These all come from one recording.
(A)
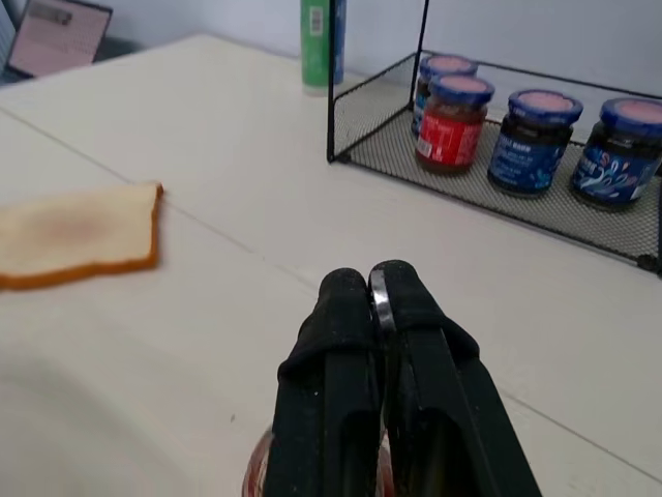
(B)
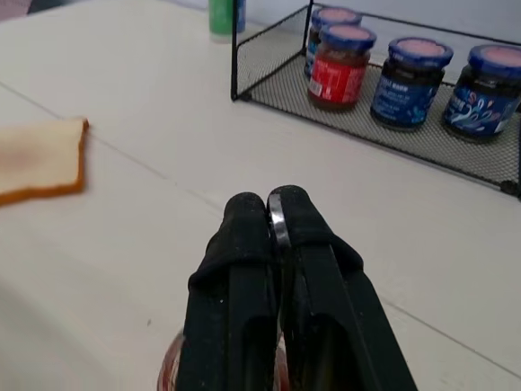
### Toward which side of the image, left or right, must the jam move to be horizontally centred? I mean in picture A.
left

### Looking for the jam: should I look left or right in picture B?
right

